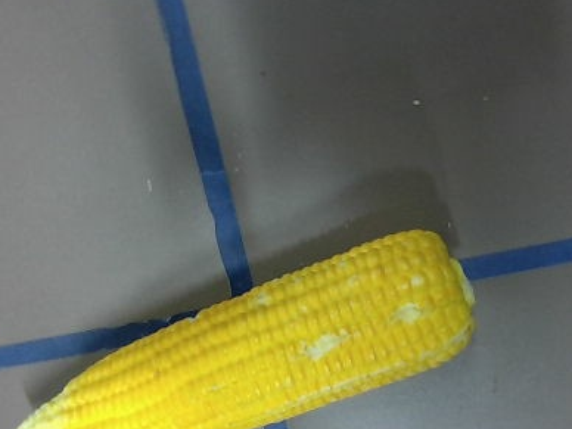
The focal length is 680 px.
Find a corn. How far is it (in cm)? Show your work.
Location: (375, 314)
Edge pixels: (216, 305), (260, 425)
Size in the image = √((260 - 216)² + (425 - 305)²) = 128 px
True size ≈ 4.6 cm
Depth = focal length × true size / size in the image = 680 × 4.6 / 128 = 24.4 cm
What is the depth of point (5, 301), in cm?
27.7
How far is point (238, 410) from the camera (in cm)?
24.1
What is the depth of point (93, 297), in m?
0.278
